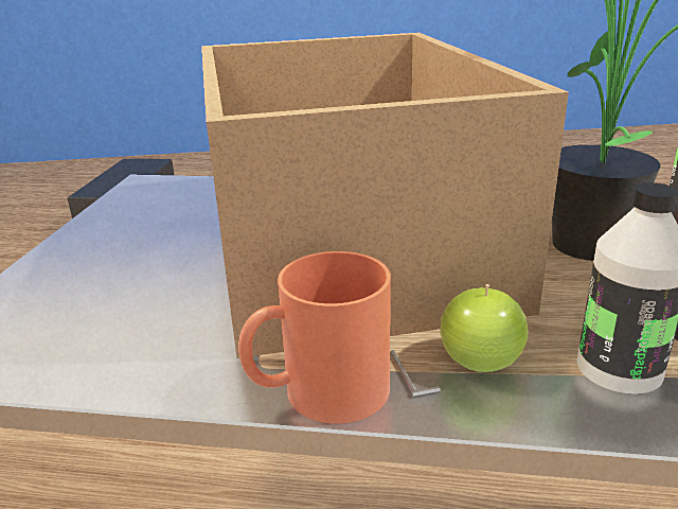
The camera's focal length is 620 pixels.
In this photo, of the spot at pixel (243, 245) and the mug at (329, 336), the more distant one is the spot at pixel (243, 245).
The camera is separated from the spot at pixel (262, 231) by 52 cm.
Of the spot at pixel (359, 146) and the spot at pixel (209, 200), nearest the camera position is the spot at pixel (359, 146).
